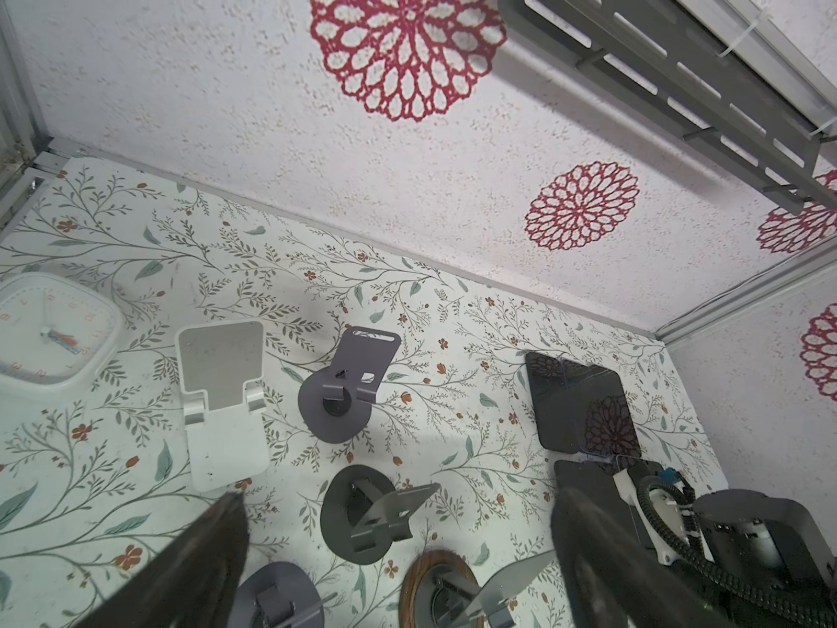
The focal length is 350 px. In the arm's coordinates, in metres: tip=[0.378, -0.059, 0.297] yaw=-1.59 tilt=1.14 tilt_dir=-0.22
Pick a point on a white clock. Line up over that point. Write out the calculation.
White clock: at (35, 341)
Going straight down, the gripper lands at: (277, 558)
Offset right in the picture ~ -0.224 m
Offset up in the picture ~ 0.134 m
Picture right, in the arm's axes = (cos(yaw), sin(yaw)) = (cos(-1.59), sin(-1.59)) = (-0.019, -1.000)
Picture up, in the arm's axes = (-sin(yaw), cos(yaw)) = (1.000, -0.019)
Move = offset right * picture right + offset up * picture up = -0.224 * (-0.019, -1.000) + 0.134 * (1.000, -0.019) = (0.138, 0.221) m
Target = tip + move = (0.378, -0.059) + (0.138, 0.221) = (0.516, 0.162) m
Length of the move = sqrt(0.138**2 + 0.221**2) = 0.261 m
Already lined up (within 0.02 m)? 0.261 >= 0.02, so no
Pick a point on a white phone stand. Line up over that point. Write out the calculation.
White phone stand: at (221, 351)
Going straight down, the gripper lands at: (277, 558)
Offset right in the picture ~ -0.082 m
Offset up in the picture ~ 0.124 m
Picture right, in the arm's axes = (cos(yaw), sin(yaw)) = (cos(-1.59), sin(-1.59)) = (-0.019, -1.000)
Picture up, in the arm's axes = (-sin(yaw), cos(yaw)) = (1.000, -0.019)
Move = offset right * picture right + offset up * picture up = -0.082 * (-0.019, -1.000) + 0.124 * (1.000, -0.019) = (0.126, 0.080) m
Target = tip + move = (0.378, -0.059) + (0.126, 0.080) = (0.504, 0.021) m
Length of the move = sqrt(0.126**2 + 0.080**2) = 0.149 m
Already lined up (within 0.02 m)? 0.149 >= 0.02, so no
